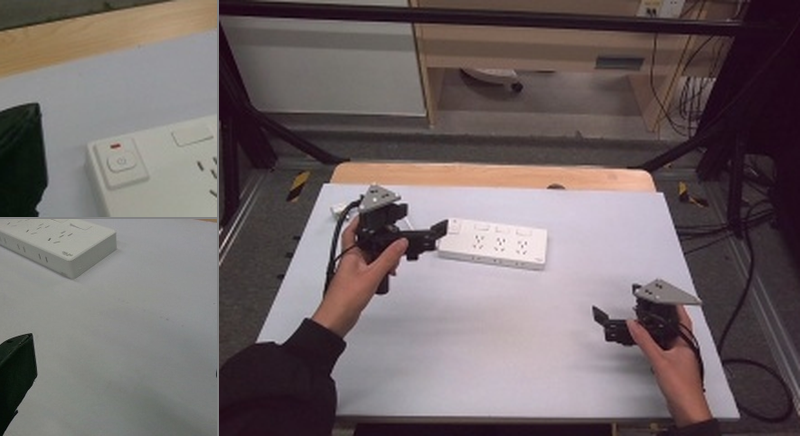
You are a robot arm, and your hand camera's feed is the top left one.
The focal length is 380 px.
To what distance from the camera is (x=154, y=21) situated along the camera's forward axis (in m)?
0.461

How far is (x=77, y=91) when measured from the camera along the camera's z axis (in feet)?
1.121

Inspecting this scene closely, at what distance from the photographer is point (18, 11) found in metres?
1.566

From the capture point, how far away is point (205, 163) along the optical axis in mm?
259

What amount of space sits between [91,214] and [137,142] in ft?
0.187

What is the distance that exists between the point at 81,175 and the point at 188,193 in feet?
0.265

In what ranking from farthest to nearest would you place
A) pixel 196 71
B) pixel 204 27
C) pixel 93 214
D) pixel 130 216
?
pixel 204 27 > pixel 196 71 > pixel 93 214 > pixel 130 216

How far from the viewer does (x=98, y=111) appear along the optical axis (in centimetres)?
32.7

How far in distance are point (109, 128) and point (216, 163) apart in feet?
0.308

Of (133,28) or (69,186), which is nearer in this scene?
(69,186)

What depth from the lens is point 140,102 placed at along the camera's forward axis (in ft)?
1.098

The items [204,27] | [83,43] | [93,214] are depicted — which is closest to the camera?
[93,214]

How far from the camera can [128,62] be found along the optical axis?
0.371 m

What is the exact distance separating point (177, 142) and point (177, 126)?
1.6 centimetres

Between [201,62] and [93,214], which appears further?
[201,62]

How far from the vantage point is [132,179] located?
0.812 ft

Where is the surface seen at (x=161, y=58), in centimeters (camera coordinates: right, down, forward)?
(5.4, -5.0, 37.7)

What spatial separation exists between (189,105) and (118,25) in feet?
0.535

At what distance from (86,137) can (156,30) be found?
0.197 m

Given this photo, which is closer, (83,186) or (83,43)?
(83,186)

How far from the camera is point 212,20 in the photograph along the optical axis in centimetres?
46.9

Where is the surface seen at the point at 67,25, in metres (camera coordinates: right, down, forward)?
(-0.045, -0.096, 0.446)

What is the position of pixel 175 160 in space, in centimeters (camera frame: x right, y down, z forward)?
(4.7, 3.6, 26.1)
